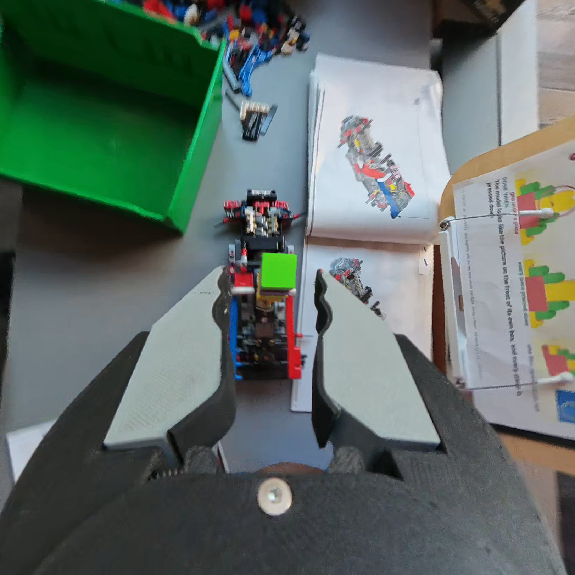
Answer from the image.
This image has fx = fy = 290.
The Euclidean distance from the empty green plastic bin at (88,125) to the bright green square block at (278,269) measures fifteen inches.
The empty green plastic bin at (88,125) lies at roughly sixteen inches from the camera.
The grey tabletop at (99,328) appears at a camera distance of fourteen inches.
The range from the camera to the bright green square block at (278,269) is eight inches.
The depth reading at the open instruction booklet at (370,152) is seventeen inches.
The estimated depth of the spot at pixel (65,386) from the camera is fourteen inches.
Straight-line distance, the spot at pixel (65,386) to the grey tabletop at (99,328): three inches.
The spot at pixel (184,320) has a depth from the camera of four inches.
